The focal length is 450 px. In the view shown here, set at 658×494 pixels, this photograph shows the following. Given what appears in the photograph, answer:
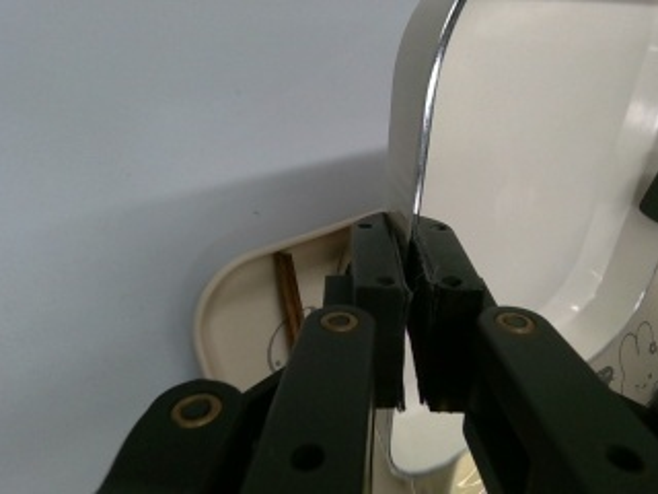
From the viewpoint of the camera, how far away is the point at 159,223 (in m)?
0.19

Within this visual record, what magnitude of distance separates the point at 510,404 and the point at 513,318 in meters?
0.02

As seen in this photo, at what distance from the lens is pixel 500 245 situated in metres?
0.17

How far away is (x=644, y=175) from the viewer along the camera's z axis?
17.6 cm

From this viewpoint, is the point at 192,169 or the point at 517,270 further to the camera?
the point at 192,169

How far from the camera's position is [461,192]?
15.2 centimetres

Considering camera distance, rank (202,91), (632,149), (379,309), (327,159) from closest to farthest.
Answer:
1. (379,309)
2. (632,149)
3. (202,91)
4. (327,159)

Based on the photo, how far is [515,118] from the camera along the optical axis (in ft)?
0.49

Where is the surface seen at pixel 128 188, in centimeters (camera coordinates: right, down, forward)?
(-8.2, -2.4, 18.9)

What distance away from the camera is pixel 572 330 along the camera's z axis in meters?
0.19

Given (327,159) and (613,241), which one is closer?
(613,241)

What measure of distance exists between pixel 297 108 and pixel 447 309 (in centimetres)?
16.5

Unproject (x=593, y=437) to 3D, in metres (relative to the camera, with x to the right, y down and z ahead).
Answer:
(0.030, 0.022, 0.049)

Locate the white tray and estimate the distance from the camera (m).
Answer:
(554, 155), 0.162 m

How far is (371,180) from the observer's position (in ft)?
0.78

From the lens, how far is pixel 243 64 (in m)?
0.21

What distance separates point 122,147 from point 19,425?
4.49 inches

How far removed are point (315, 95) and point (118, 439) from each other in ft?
0.58
